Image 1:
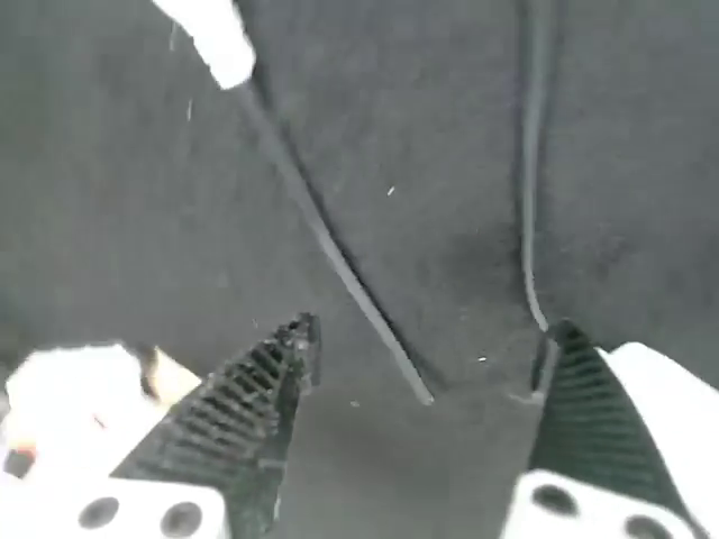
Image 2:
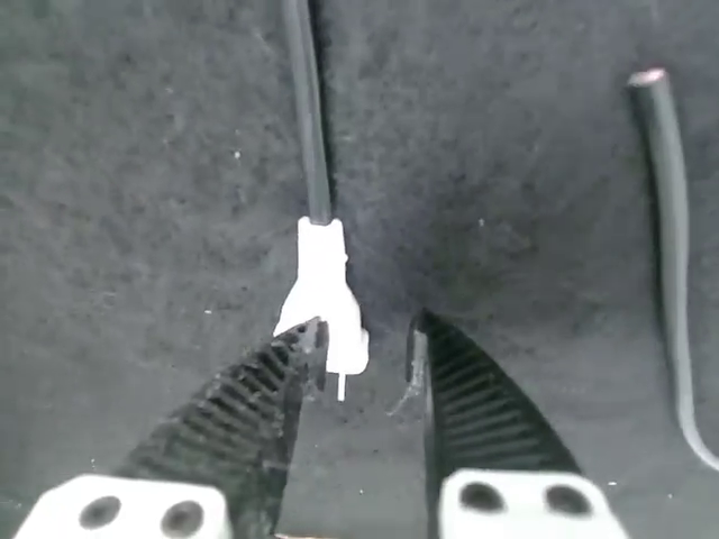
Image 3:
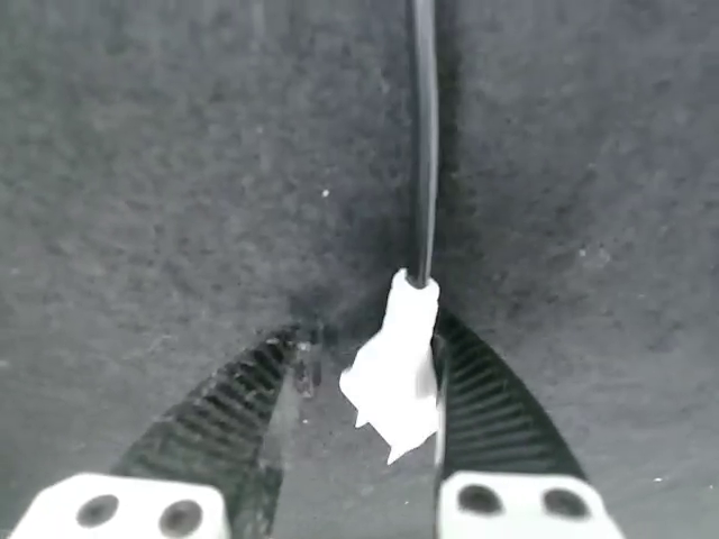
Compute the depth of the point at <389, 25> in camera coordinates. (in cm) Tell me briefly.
That's 7.4 cm.
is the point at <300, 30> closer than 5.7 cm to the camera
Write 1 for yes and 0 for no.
0
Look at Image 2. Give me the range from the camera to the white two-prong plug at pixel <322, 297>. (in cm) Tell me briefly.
Approximately 12.5 cm.
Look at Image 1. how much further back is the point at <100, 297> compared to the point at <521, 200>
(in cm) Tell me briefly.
5.4 cm farther.
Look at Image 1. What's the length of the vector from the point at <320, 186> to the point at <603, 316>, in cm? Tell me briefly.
Roughly 10.1 cm in a straight line.
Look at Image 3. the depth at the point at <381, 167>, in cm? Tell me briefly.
The camera is 9.1 cm from the point at <381, 167>.
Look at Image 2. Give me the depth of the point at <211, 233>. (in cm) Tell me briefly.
The camera is 11.7 cm from the point at <211, 233>.
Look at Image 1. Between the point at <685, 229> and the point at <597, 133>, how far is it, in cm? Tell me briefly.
Estimated: 4.0 cm.
